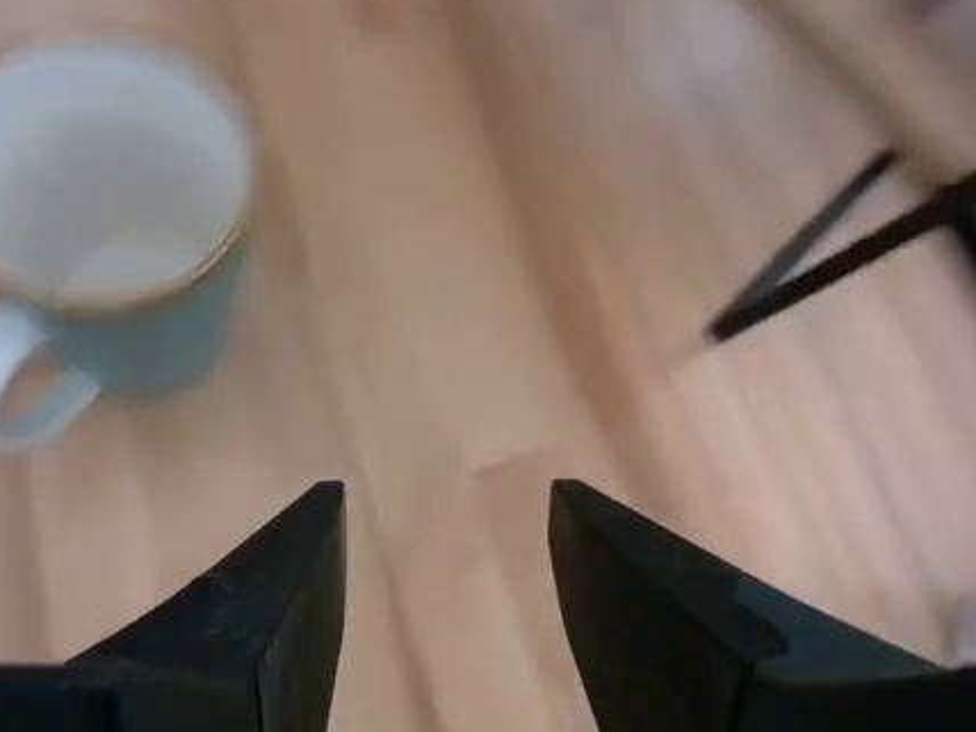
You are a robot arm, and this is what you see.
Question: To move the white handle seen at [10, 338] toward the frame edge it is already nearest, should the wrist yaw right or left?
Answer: right

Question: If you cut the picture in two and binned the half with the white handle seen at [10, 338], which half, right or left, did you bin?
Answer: left

